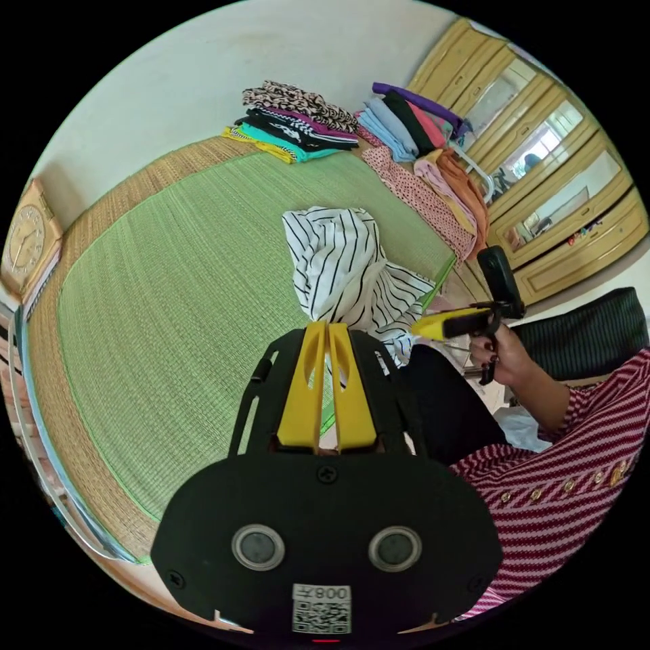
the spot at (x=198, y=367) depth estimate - 10.6 in
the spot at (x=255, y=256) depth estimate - 13.8 in
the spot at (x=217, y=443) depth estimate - 9.7 in
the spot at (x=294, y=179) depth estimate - 17.5 in
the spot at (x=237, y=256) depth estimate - 13.4 in
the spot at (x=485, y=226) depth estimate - 29.4 in
